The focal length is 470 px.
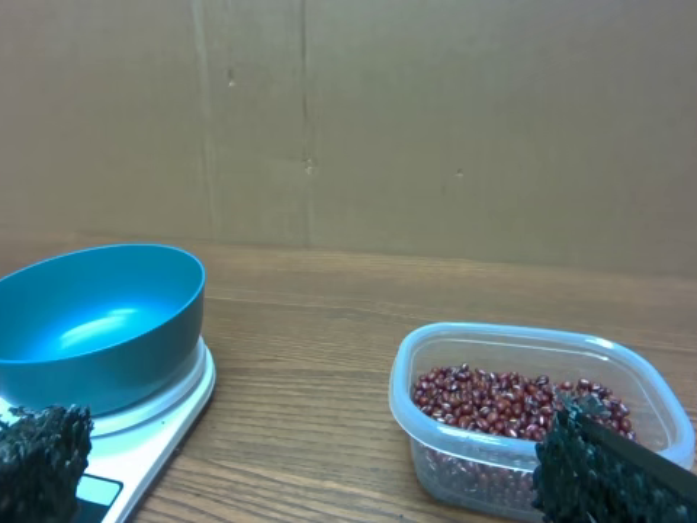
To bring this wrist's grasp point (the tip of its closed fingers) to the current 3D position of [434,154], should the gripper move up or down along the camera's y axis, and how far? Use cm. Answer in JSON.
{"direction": "up", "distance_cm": 16.4}

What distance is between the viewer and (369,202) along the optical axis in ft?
2.035

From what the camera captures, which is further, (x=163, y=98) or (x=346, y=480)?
(x=163, y=98)

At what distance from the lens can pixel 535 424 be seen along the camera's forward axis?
295mm

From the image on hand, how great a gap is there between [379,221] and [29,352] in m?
0.419

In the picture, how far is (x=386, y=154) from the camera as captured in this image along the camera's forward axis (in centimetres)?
59.1

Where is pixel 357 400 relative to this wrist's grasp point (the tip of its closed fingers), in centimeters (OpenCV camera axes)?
(1.3, 7.7, 28.6)

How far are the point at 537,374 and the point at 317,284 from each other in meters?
0.286

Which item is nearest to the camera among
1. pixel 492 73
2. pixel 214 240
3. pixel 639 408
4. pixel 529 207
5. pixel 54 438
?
pixel 54 438

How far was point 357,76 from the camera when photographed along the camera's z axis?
0.561m

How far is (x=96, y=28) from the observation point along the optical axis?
1.943 ft

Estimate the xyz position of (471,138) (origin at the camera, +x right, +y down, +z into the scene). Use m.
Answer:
(0.144, -0.145, 0.565)

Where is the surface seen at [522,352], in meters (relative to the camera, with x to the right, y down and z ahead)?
(0.123, 0.064, 0.342)

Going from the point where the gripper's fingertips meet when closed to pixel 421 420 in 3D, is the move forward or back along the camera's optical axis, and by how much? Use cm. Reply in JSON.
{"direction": "forward", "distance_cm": 16.6}

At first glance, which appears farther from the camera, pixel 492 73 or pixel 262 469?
pixel 492 73

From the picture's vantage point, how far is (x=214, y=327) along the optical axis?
47.5 centimetres

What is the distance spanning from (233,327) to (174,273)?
0.104 m

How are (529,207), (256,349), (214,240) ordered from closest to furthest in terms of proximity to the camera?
1. (256,349)
2. (529,207)
3. (214,240)

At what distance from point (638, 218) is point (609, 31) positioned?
0.211 m

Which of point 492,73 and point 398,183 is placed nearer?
point 492,73

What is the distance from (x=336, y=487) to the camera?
305 mm

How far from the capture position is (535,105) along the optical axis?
0.538 m

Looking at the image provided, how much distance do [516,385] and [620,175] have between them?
34.5cm

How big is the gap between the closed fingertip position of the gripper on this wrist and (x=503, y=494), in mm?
217

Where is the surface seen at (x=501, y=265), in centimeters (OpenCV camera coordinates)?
(19.4, 0.5, 61.2)

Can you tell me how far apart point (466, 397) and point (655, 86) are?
41.3 centimetres

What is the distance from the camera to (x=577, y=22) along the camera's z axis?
19.67 inches
